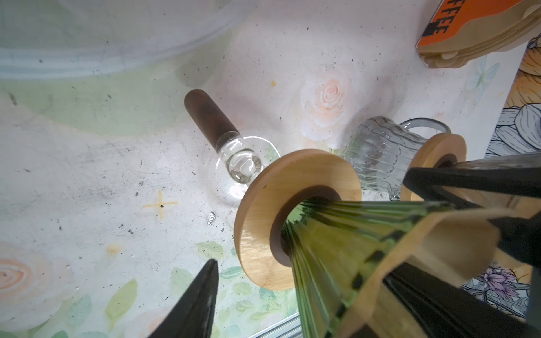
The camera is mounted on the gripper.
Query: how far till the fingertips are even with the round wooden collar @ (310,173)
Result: Roughly 42 millimeters.
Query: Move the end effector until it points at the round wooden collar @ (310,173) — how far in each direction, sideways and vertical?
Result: Right: 31 millimeters, then up: 29 millimeters.
